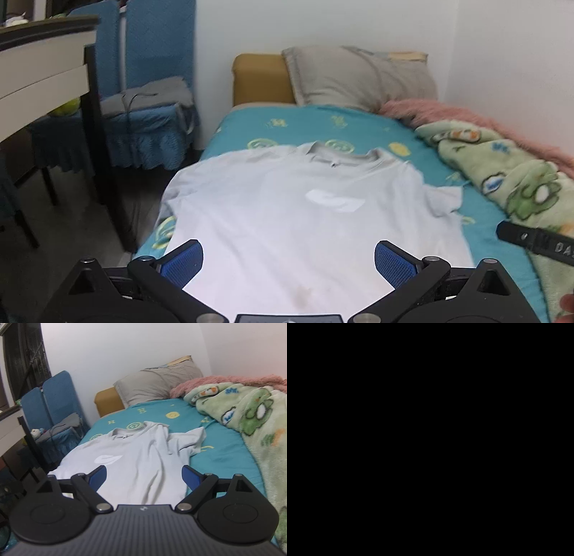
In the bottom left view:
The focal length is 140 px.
Give the range difference of point (84, 419) relative to point (176, 342). Measure in cm. Use a full sentence. -> The distance from the camera to point (84, 419) exceeds that to point (176, 342) by 31.3cm.
Distance between the bed at (225, 452) and point (242, 413) please
Measure in cm. Use a full sentence. -> Measured in 3D, the distance from the bed at (225, 452) to point (242, 413) is 15.8cm.
what is distance of the bed at (225, 452) to the camera
Measure in cm. Use a full sentence. -> In camera coordinates, the bed at (225, 452) has a depth of 34.8cm.
What's the camera depth reading for point (52, 442) in cm? Use a full sentence. -> The image puts point (52, 442) at a depth of 92.0cm.
Given point (242, 413) and point (46, 483), return the one farther from the camera. Use a full sentence. -> Of point (242, 413) and point (46, 483), the more distant from the viewpoint is point (242, 413).
Compute the depth of point (170, 469) in camera coordinates. Measure in cm. Use a full sentence. -> The scene depth at point (170, 469) is 33.2cm.
